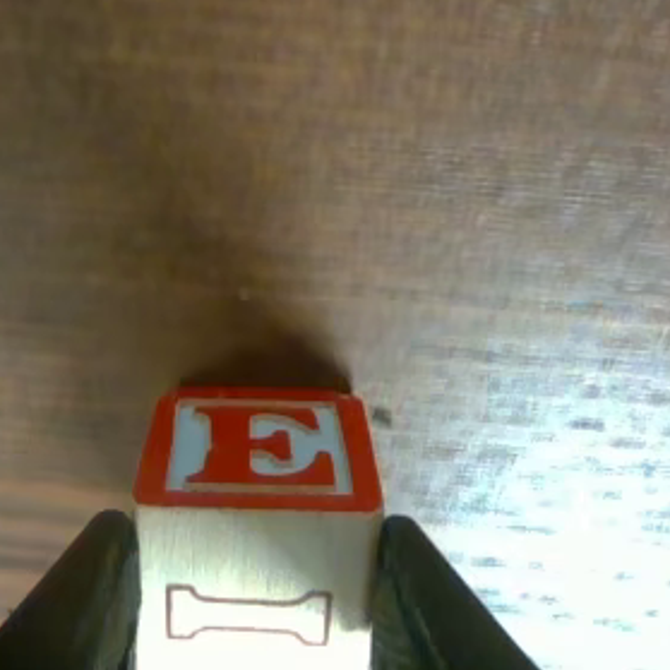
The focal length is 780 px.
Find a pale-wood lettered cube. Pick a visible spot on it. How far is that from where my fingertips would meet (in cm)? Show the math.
Where the fingertips would meet: pixel (248, 555), depth ≈ 9.5 cm
Pale-wood lettered cube: pixel (260, 476), depth ≈ 8.9 cm
Forward = object depth - fingertip depth = 8.9 - 9.5 = -0.6 cm
Right of the fingertips ≈ 0.1 cm
Down from the fingertips ≈ -1.1 cm
Total distance = √(forward² + right² + down²) = √((-0.6)² + 0.1² + (-1.1)²) = 1.3 cm
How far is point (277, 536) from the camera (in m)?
0.084
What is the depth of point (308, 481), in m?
0.088
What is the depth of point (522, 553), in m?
0.127
